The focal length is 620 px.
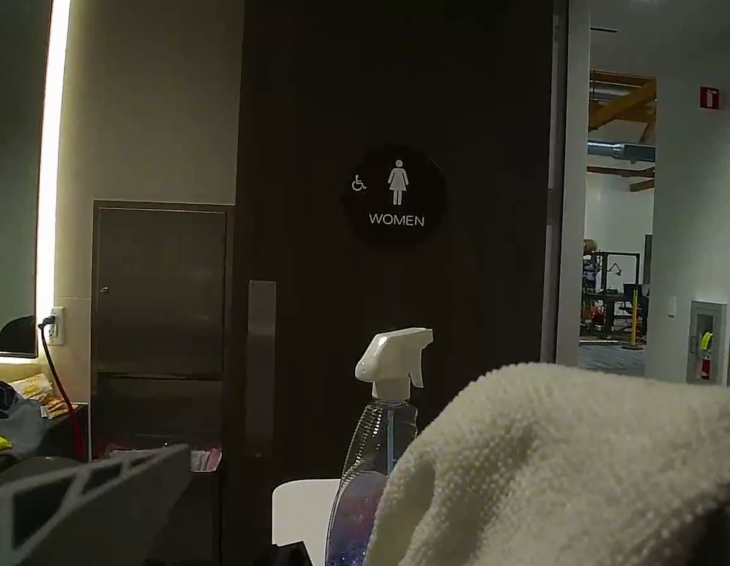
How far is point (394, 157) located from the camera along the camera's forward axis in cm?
173.9

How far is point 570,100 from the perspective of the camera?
1.824m

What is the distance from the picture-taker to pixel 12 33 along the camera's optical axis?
185.9 cm

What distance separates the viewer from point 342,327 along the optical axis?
5.729ft

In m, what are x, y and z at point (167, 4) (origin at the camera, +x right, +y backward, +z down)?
(-0.592, -1.796, -0.827)

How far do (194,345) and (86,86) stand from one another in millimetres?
842

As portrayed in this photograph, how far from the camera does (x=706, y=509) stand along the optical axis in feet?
0.281

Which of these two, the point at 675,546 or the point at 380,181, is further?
the point at 380,181

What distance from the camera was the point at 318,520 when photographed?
75.7cm

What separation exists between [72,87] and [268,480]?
1.301m

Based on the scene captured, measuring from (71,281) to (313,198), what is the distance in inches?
31.42

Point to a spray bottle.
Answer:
[380,437]

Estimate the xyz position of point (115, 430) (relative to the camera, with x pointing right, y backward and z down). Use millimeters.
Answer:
(-792, -1926, 464)

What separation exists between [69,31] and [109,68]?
0.562ft

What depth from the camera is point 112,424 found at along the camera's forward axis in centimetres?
192.2

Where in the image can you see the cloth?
[570,501]

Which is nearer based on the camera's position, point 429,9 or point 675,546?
point 675,546

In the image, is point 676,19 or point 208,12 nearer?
point 208,12

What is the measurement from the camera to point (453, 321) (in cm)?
177.9
